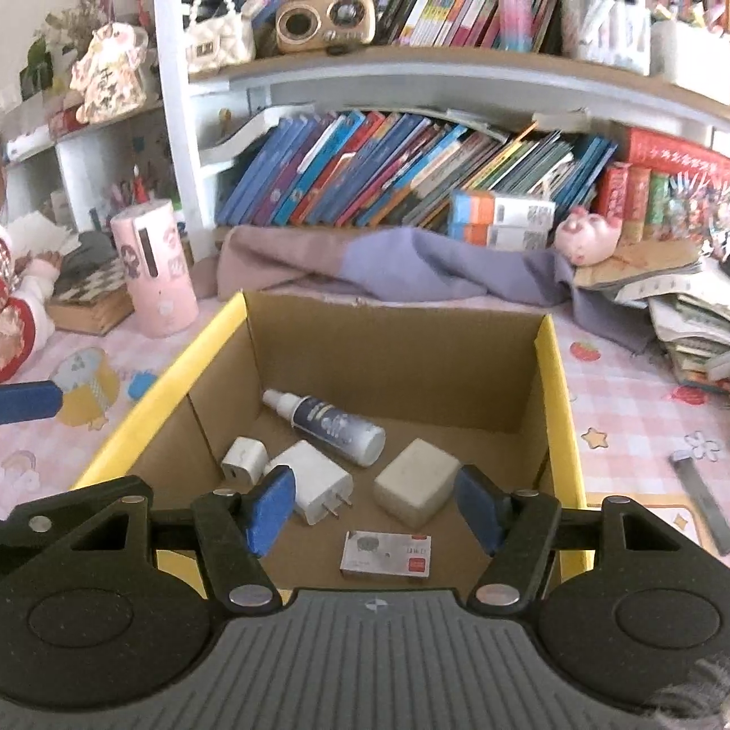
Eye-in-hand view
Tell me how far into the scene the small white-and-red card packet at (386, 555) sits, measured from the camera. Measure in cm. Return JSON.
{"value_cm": 24.9}

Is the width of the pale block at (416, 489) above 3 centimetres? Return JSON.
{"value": true}

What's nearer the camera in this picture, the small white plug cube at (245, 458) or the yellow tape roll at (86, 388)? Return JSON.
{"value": "small white plug cube"}

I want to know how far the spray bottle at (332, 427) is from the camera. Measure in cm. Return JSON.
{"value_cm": 31.8}

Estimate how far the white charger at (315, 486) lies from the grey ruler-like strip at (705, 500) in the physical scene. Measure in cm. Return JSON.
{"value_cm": 32.3}

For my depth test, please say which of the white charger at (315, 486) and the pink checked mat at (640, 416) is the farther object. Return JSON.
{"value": "pink checked mat"}

